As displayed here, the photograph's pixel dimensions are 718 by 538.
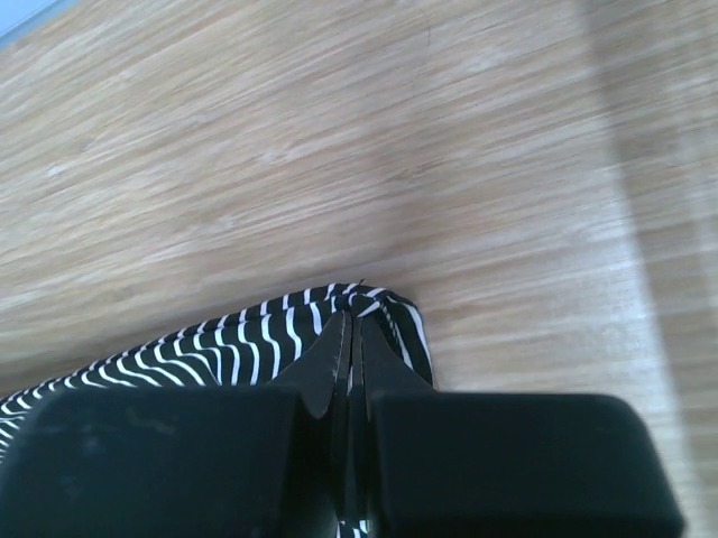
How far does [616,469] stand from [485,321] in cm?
12.9

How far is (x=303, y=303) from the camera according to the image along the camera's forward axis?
17.2 cm

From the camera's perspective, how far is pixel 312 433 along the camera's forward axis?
0.150 feet

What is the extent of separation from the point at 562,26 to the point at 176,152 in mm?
147

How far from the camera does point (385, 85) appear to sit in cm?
14.9

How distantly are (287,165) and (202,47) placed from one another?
5.5 cm

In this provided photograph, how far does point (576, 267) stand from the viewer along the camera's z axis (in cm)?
14.4

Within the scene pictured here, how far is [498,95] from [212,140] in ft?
0.354

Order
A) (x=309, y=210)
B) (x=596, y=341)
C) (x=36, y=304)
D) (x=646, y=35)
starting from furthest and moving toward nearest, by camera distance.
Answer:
(x=36, y=304) → (x=309, y=210) → (x=596, y=341) → (x=646, y=35)

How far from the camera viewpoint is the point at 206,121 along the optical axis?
6.76 inches

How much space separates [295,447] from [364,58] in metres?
0.139

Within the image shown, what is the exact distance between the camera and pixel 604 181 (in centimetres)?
13.6

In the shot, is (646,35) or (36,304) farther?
(36,304)

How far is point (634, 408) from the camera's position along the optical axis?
0.488 ft

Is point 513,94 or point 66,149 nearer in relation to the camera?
point 513,94

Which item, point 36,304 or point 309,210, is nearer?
point 309,210

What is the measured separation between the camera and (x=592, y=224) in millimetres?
140

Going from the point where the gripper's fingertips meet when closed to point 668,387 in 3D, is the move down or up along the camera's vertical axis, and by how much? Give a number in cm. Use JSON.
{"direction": "down", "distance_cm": 2.1}

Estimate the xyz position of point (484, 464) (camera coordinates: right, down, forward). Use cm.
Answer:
(0.9, 1.4, 3.1)

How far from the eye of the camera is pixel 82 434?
3.3 cm

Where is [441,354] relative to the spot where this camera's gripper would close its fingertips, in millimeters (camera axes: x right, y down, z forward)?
(33, 14, 16)

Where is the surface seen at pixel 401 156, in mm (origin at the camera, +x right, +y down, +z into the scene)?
(14, -39, 153)

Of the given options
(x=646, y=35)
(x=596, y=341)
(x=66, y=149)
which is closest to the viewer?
(x=646, y=35)

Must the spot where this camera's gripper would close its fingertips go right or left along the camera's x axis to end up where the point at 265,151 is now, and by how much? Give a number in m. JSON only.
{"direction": "left", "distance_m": 0.034}

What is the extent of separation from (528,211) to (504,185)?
12mm

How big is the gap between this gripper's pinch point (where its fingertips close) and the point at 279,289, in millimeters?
44

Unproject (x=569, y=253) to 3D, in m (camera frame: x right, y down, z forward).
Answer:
(0.069, -0.005, 0.144)
